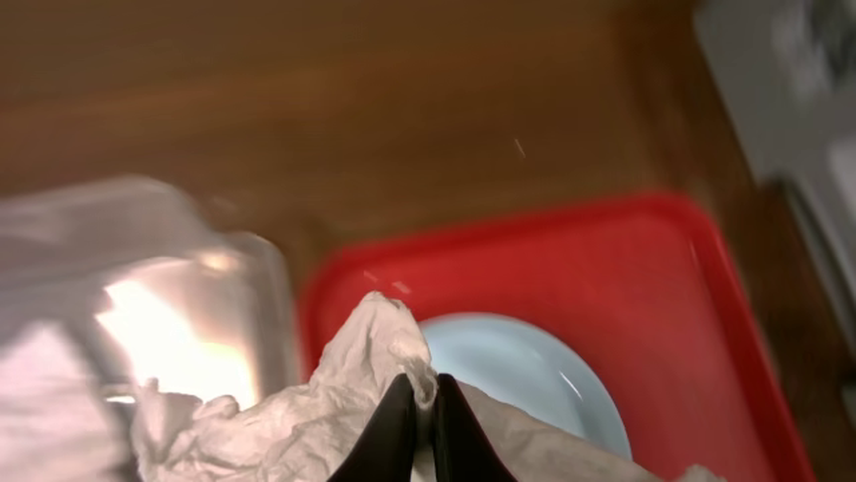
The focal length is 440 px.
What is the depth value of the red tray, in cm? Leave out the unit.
29.5
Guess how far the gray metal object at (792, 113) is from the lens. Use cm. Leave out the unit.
28.6
